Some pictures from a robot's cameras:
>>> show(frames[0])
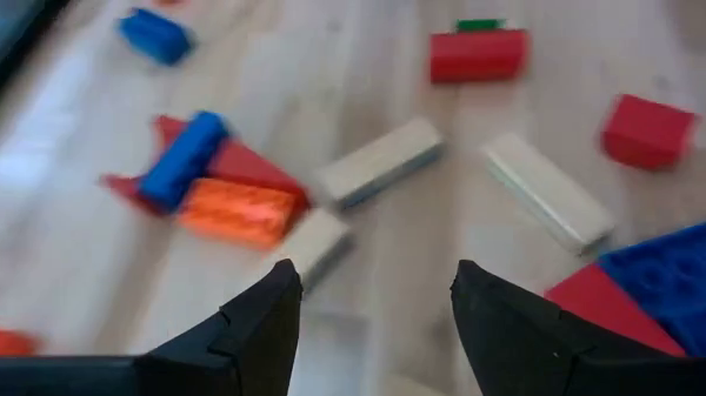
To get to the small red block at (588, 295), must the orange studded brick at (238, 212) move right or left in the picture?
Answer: Right.
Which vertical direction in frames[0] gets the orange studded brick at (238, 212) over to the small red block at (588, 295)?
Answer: Down.
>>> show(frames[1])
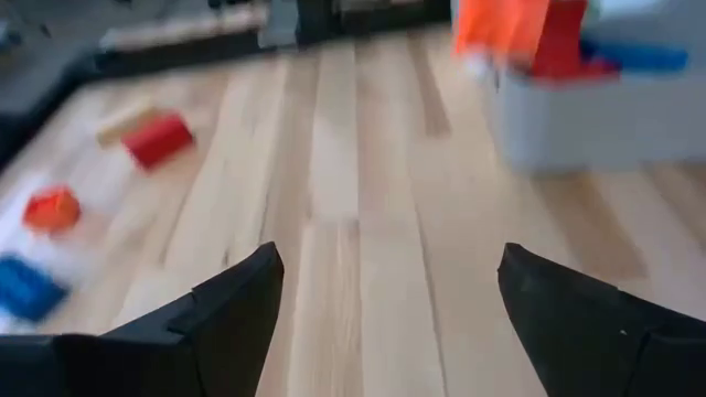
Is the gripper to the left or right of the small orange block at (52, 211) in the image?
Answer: Right.
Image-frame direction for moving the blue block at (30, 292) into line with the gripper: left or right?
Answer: Right.
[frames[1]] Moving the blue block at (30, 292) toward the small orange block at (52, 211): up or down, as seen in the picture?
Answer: Up.
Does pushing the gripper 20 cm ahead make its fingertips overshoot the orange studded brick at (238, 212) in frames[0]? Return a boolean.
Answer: True
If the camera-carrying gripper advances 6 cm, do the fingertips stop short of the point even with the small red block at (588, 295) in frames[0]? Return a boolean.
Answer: False
